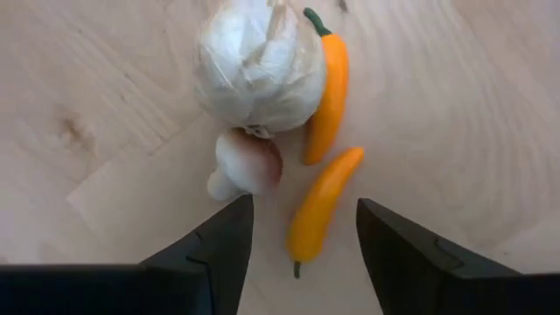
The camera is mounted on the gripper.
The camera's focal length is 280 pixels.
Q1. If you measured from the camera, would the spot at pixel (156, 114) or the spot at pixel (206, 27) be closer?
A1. The spot at pixel (206, 27), I think.

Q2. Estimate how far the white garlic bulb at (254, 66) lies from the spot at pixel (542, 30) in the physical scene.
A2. 4.7 inches

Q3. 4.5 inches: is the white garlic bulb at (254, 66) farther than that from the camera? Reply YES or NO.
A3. NO

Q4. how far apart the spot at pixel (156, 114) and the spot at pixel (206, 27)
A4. Straight line: 2.4 inches.

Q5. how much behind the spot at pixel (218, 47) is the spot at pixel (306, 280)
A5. 2.2 inches.

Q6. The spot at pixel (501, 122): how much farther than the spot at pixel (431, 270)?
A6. It's 2.2 inches deeper.

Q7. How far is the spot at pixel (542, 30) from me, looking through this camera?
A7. 4.4 inches from the camera.

